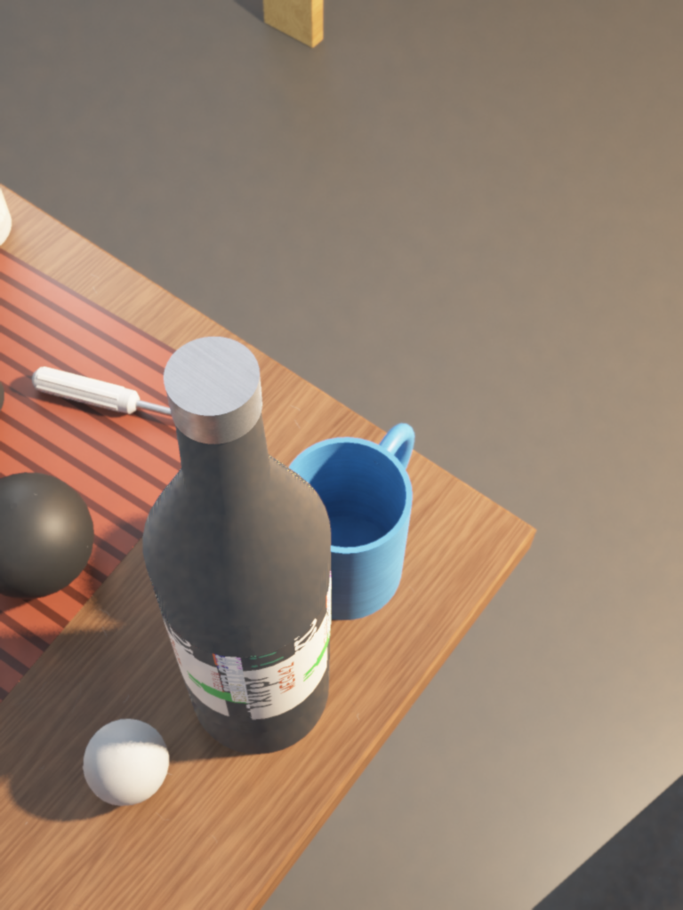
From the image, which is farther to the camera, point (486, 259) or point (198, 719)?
point (486, 259)

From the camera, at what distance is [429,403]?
1.817 meters

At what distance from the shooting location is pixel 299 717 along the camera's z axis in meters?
0.552

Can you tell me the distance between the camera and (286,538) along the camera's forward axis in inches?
16.15

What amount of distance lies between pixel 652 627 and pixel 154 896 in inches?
47.67

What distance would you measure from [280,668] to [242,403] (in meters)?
0.177

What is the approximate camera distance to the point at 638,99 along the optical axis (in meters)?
2.192

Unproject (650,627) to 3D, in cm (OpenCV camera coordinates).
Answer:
(45.9, 25.7, 162.2)

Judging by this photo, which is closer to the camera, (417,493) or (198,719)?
(198,719)

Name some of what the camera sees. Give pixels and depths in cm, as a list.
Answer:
- bottle (239, 559): 40.3 cm

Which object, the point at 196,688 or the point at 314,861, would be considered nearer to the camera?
the point at 196,688

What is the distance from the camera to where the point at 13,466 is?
0.670 m

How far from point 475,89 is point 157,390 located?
1.700 meters

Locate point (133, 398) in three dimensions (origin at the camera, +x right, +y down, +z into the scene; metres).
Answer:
(-0.129, -0.035, 0.680)

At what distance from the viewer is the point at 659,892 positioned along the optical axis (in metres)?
0.578

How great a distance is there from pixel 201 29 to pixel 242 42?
0.310ft

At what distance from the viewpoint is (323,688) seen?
56.0 centimetres

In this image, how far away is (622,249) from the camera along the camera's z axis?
1.993m
